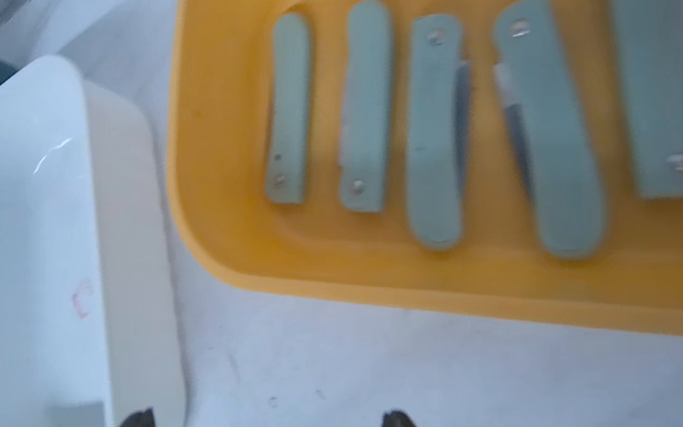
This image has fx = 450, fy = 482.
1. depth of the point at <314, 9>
9.2 inches
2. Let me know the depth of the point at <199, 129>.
7.8 inches
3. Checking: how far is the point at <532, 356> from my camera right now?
7.5 inches
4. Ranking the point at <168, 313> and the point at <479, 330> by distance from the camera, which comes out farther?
the point at <168, 313>
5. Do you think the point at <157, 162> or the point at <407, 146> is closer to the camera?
the point at <407, 146>
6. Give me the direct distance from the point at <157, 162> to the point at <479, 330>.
8.1 inches
